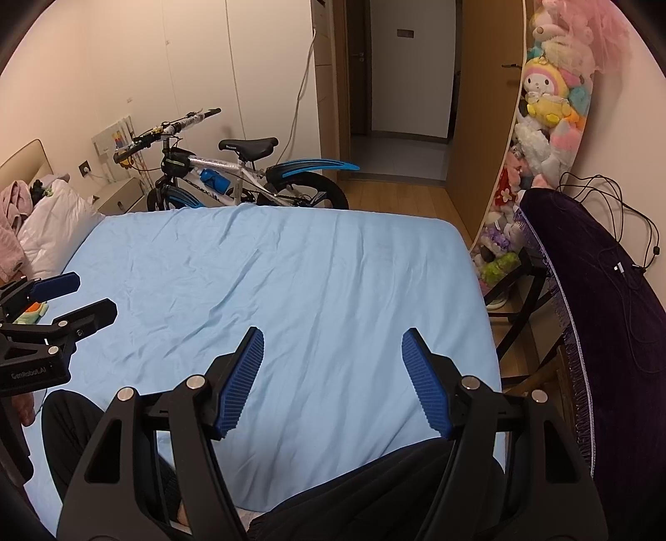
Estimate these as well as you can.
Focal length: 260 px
what is distance of the surface at (x=483, y=322) to the camera
Answer: roughly 422 mm
what is distance of the surface at (x=463, y=392) to the camera
Answer: roughly 73 mm
what is distance of the surface at (x=459, y=187) to the camera
Answer: roughly 1456 mm
what is distance of the surface at (x=306, y=332) to the camera
Answer: roughly 431 mm
what is distance of the surface at (x=405, y=144) to the camera
Answer: roughly 2462 mm
what is distance of the surface at (x=421, y=383) to the camera
Answer: roughly 93 mm
Estimate how far from the lens the surface at (x=538, y=196) is.
Answer: roughly 530 mm
